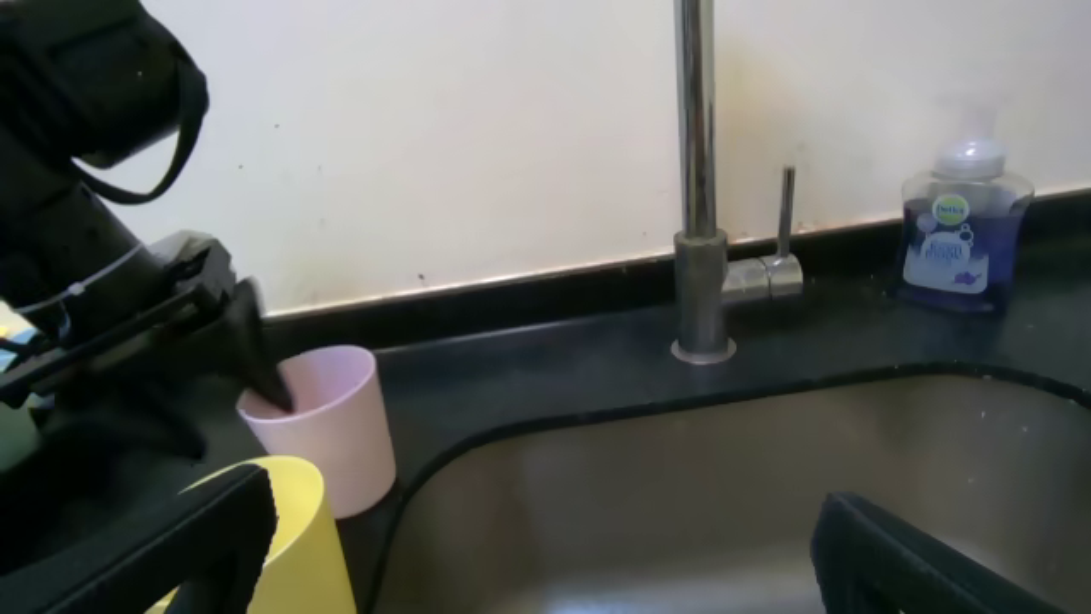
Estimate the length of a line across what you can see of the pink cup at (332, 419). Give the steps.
True size: about 10.0 cm
Edges: (284, 360), (388, 488)
Size in the image = sqrt((388 - 284)^2 + (488 - 360)^2) = 165 px
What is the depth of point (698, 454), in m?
0.407
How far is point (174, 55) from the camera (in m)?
0.259
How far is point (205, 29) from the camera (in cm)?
41.9
